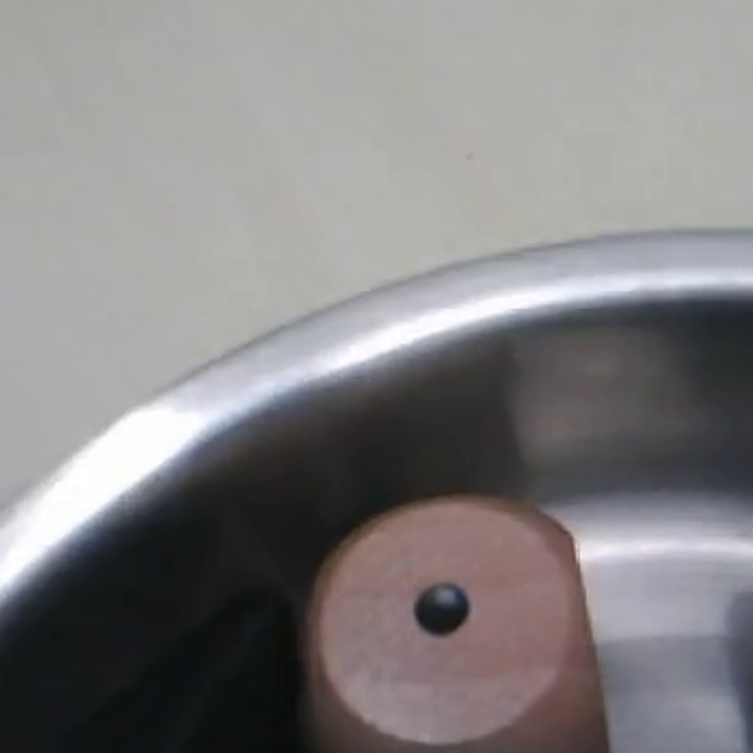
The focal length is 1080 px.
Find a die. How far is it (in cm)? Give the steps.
Location: (452, 666)
Endpoints: (305, 690), (594, 652)
Size in the image = √((594 − 305)² + (690 − 652)²) = 291 px
Real size ≈ 3.0 cm
Depth = focal length × real size / size in the image = 1080 × 3.0 / 291 = 11.1 cm
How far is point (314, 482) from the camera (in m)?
0.118
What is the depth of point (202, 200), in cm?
18.4
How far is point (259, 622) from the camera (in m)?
0.106
